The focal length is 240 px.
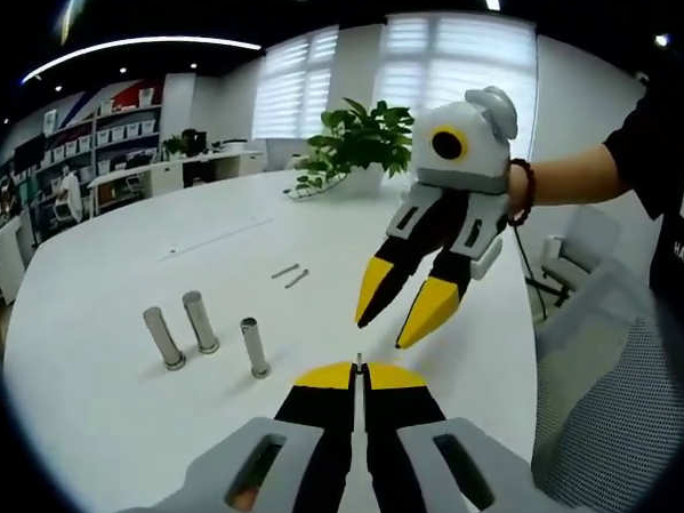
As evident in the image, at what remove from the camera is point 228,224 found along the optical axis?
51.9cm

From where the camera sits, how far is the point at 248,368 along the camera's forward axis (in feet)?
0.66

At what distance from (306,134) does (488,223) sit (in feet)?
11.84

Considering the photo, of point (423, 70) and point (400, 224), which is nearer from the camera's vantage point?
point (400, 224)

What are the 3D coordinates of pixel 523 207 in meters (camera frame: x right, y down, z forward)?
(0.177, -0.048, 0.184)

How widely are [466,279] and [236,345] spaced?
0.22 meters

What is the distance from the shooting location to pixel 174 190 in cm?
224.0

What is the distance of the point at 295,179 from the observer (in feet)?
3.50

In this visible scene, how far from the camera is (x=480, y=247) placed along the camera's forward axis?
14.0 centimetres

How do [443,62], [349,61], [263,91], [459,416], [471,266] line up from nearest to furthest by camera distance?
[471,266] → [459,416] → [443,62] → [349,61] → [263,91]

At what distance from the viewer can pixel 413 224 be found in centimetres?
17.5

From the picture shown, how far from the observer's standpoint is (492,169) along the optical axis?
0.13 metres

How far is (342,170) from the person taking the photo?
756 mm

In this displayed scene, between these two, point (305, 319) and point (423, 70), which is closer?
point (305, 319)

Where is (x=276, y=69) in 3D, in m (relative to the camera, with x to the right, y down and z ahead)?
(-1.194, -3.289, 3.208)

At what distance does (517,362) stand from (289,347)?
0.880ft

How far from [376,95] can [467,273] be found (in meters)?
2.93

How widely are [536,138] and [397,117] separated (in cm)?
192.9

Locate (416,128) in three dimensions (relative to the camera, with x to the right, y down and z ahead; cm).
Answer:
(5.4, -9.5, 15.5)

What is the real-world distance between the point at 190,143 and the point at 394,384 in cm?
385.9

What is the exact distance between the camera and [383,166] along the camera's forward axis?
0.76m

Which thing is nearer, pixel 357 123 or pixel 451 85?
pixel 357 123

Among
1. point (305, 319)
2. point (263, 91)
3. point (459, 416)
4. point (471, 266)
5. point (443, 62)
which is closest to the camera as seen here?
point (471, 266)
